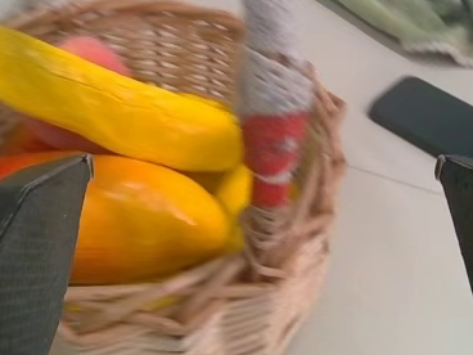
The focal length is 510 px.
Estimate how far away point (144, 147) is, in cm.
23.0
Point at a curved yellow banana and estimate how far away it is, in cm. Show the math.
Pixel: (134, 118)
Edge pixels: (80, 134), (104, 68)
Apparent size = √((104 - 80)² + (134 - 68)²) = 70 px
Actual size ≈ 3.1 cm
Depth = focal length × actual size / apparent size = 510 × 3.1 / 70 = 22.6 cm
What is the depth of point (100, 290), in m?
0.157
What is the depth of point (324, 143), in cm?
23.3
